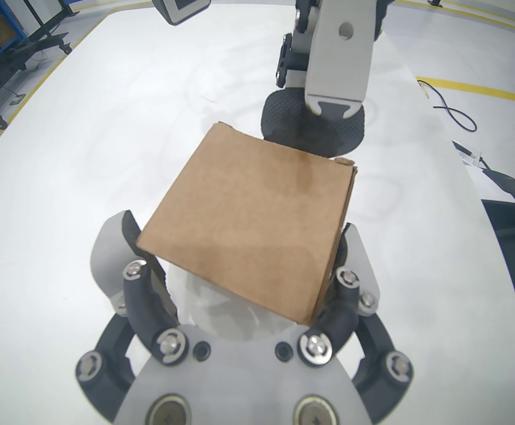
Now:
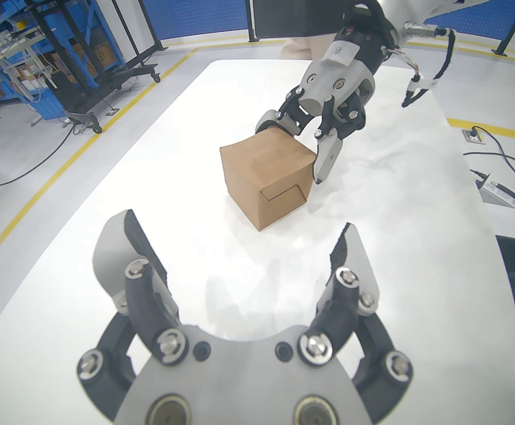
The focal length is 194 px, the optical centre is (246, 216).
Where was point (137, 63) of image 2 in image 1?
[43, 35]
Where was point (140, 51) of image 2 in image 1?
[44, 21]
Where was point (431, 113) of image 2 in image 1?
[396, 63]
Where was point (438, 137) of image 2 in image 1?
[410, 95]
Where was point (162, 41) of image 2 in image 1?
[71, 5]
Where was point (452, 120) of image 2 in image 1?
hidden
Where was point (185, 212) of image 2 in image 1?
[54, 266]
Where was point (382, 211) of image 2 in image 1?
[358, 214]
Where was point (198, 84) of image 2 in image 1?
[86, 45]
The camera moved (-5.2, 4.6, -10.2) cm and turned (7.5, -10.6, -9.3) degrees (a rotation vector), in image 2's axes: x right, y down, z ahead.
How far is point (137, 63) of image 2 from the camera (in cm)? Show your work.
In image 1: (43, 35)
Lens distortion: too large to triangulate
Estimated depth: about 261.8 cm
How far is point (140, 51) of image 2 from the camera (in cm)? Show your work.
In image 1: (44, 21)
Lens distortion: too large to triangulate
Estimated depth: about 266.4 cm
